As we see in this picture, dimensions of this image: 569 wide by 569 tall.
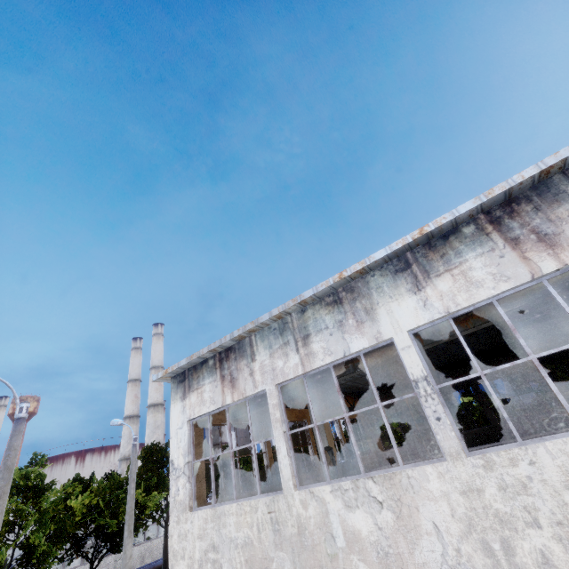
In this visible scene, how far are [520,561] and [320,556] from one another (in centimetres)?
379

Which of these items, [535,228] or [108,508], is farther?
[108,508]

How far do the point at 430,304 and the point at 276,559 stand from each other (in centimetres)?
711

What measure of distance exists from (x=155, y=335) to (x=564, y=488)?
55410 millimetres

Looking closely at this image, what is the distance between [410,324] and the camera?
6.79m

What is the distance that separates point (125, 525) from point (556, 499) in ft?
54.2

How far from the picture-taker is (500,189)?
243 inches

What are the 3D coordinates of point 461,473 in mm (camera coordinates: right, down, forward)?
(3341, 3559, 5359)

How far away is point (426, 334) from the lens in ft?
30.1

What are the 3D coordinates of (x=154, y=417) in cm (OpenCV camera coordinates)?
(-2030, 2072, 4434)

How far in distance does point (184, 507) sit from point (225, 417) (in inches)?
148

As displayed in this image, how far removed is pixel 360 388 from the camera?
2303 centimetres

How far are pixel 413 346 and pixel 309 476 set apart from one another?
12271 mm

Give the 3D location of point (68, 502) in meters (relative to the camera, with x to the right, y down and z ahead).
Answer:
(-14.06, 14.23, 18.55)

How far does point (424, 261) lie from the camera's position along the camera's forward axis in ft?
23.2

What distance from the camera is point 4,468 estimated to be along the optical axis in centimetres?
725

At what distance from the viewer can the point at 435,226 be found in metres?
6.77

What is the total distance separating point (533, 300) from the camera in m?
7.85

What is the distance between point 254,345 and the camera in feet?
31.1

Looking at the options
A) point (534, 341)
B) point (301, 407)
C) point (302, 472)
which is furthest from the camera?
point (302, 472)

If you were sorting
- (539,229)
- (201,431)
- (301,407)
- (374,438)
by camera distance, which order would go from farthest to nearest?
(374,438) → (301,407) → (201,431) → (539,229)

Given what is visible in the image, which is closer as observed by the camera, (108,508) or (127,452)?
(108,508)

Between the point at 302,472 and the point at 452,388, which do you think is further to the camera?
the point at 302,472
